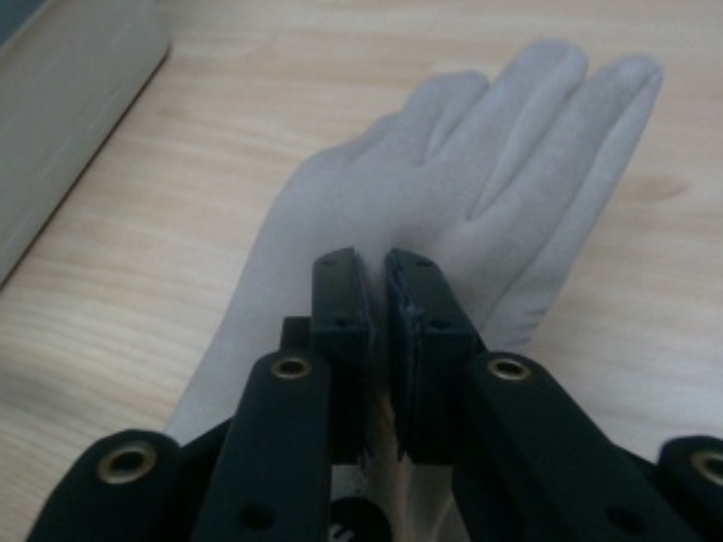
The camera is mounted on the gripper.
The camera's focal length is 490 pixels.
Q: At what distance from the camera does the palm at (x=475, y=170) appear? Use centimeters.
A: about 15.6 cm
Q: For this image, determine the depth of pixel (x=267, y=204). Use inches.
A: about 8.7 in
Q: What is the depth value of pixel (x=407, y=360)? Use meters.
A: about 0.082 m
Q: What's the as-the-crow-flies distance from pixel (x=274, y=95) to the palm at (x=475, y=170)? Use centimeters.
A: about 15.0 cm
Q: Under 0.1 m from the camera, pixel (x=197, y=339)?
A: no
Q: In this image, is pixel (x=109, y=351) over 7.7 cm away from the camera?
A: yes
